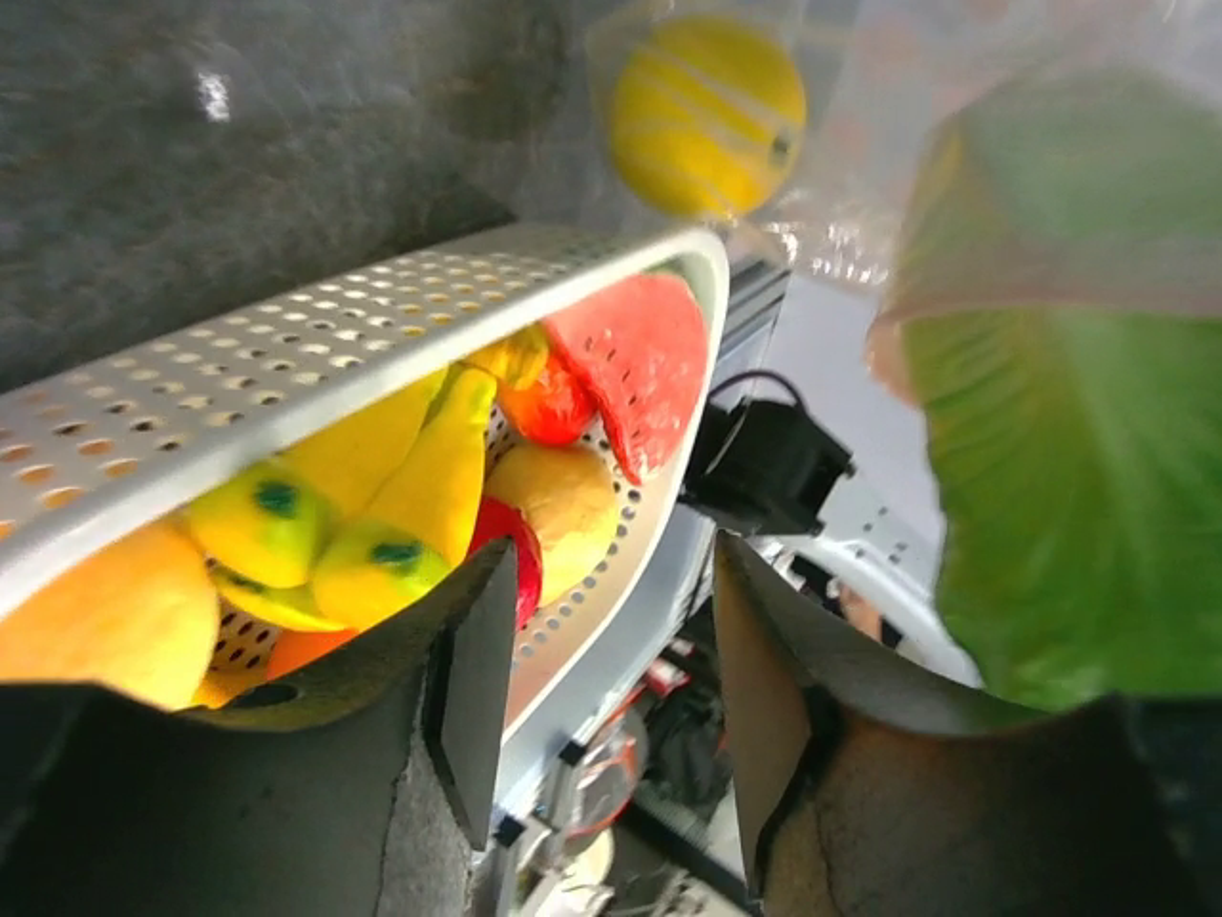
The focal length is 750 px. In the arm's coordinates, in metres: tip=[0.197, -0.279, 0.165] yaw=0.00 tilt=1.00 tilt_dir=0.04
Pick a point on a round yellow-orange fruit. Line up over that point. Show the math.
Round yellow-orange fruit: pixel (128, 621)
Going straight down, the gripper lands at: (255, 362)
Error right in the picture ~ -0.061 m
Error up in the picture ~ -0.021 m
Picture right, in the arm's axes = (cos(yaw), sin(yaw)) = (cos(0.00), sin(0.00)) = (1.000, 0.000)
Picture up, in the arm's axes = (-sin(yaw), cos(yaw)) = (0.000, 1.000)
Move = error right * picture right + error up * picture up = -0.061 * (1.000, 0.000) + (-0.021) * (0.000, 1.000) = (-0.061, -0.021) m
Goal = tip + move = (0.197, -0.279) + (-0.061, -0.021) = (0.136, -0.300) m
Distance to move = sqrt((-0.061)**2 + (-0.021)**2) = 0.065 m
Lined up before the move (within 0.02 m)? 0.065 >= 0.02, so no
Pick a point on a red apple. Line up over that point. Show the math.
Red apple: pixel (499, 520)
Going straight down, the gripper lands at: (255, 362)
Error right in the picture ~ 0.071 m
Error up in the picture ~ -0.146 m
Picture right, in the arm's axes = (cos(yaw), sin(yaw)) = (cos(0.00), sin(0.00)) = (1.000, 0.000)
Picture up, in the arm's axes = (-sin(yaw), cos(yaw)) = (0.000, 1.000)
Move = error right * picture right + error up * picture up = 0.071 * (1.000, 0.000) + (-0.146) * (0.000, 1.000) = (0.071, -0.146) m
Goal = tip + move = (0.197, -0.279) + (0.071, -0.146) = (0.268, -0.425) m
Distance to move = sqrt(0.071**2 + (-0.146)**2) = 0.162 m
Lined up before the move (within 0.02 m)? 0.162 >= 0.02, so no
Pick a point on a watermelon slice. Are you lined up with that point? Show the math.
Watermelon slice: pixel (634, 339)
Going straight down, the gripper lands at: (255, 362)
Error right in the picture ~ 0.136 m
Error up in the picture ~ -0.074 m (as if seen from straight overhead; perspective puts the point's pixel above the landing spot)
Picture right, in the arm's axes = (cos(yaw), sin(yaw)) = (cos(0.00), sin(0.00)) = (1.000, 0.000)
Picture up, in the arm's axes = (-sin(yaw), cos(yaw)) = (0.000, 1.000)
Move = error right * picture right + error up * picture up = 0.136 * (1.000, 0.000) + (-0.074) * (0.000, 1.000) = (0.136, -0.074) m
Goal = tip + move = (0.197, -0.279) + (0.136, -0.074) = (0.333, -0.353) m
Distance to move = sqrt(0.136**2 + (-0.074)**2) = 0.155 m
Lined up (within 0.02 m)? 0.155 >= 0.02, so no
